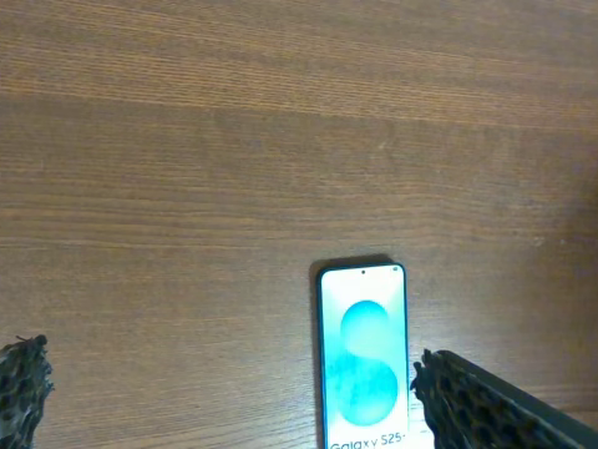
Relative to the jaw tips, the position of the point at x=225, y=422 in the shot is lower.
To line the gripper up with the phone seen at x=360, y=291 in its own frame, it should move 0.10m right and 0.12m down.
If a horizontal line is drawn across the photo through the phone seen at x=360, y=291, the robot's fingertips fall below it.
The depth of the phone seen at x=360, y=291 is 0.32m.
